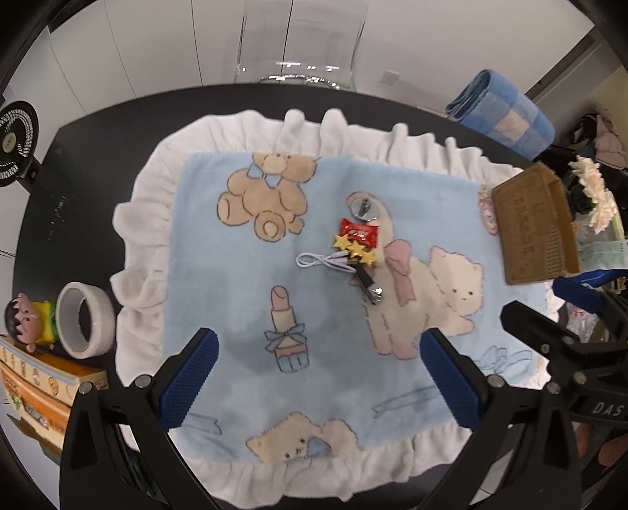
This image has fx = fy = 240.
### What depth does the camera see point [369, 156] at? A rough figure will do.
From the viewpoint of this photo, point [369, 156] is 338 millimetres away.

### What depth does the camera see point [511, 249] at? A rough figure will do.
From the viewpoint of this photo, point [511, 249] is 339 millimetres away.

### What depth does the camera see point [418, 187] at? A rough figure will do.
From the viewpoint of this photo, point [418, 187] is 344 millimetres away.

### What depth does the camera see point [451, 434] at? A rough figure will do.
From the viewpoint of this photo, point [451, 434] is 263 millimetres away.

